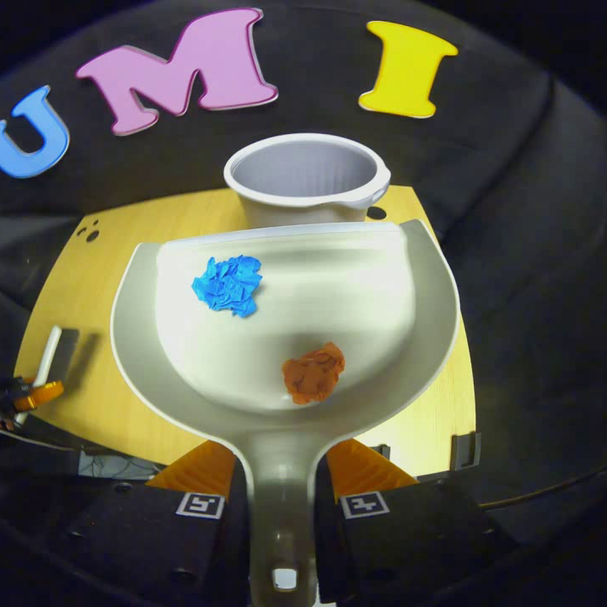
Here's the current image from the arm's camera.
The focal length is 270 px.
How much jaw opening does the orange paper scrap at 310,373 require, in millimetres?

A grasp on the orange paper scrap at 310,373 requires a jaw opening of about 35mm.

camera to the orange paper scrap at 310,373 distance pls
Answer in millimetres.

Relative to the camera, the orange paper scrap at 310,373 sits at a depth of 145mm.

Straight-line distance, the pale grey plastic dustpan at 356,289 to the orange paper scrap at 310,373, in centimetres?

distance from the pale grey plastic dustpan at 356,289 to the orange paper scrap at 310,373 is roughly 6.6cm

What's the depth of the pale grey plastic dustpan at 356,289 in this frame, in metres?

The depth of the pale grey plastic dustpan at 356,289 is 0.166m.

